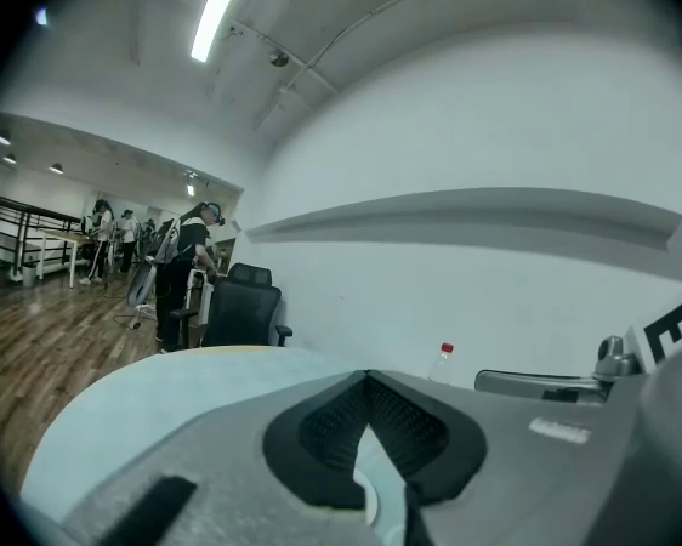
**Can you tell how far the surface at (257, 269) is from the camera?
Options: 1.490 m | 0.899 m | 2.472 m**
1.490 m

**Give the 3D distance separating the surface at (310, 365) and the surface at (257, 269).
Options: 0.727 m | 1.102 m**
1.102 m

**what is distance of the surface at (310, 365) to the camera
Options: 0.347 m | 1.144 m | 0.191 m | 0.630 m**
0.630 m

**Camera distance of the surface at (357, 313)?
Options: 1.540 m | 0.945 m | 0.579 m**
0.945 m

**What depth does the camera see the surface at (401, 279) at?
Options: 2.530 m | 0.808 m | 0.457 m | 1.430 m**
0.808 m

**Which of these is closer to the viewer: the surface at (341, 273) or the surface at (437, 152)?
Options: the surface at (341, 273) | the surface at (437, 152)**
the surface at (437, 152)

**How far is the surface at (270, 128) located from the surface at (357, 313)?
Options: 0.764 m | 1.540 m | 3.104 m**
3.104 m

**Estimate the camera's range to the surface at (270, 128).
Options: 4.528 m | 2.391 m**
2.391 m

